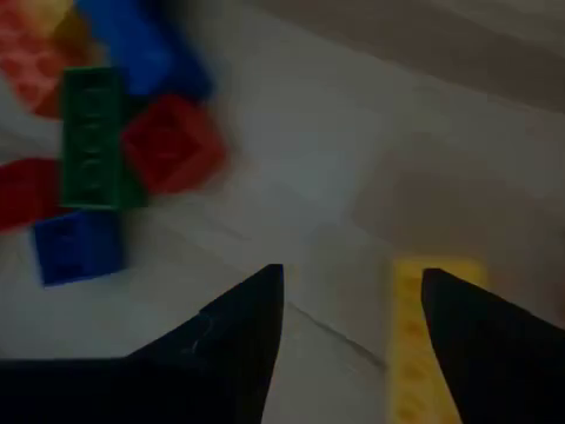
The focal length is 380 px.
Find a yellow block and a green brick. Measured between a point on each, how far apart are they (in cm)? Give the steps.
Yellow block: at (420, 404), depth ≈ 14.0 cm
Green brick: at (101, 186), depth ≈ 17.1 cm
Gap across the image ≈ 15.9 cm
Depth gap = 17.1 − 14.0 = 3.1 cm
Total distance = √(gap across the image² + depth gap²) = √(15.9² + 3.1²) = 16.2 cm
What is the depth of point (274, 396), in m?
0.178
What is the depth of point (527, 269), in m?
0.147
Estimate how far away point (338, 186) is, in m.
0.165
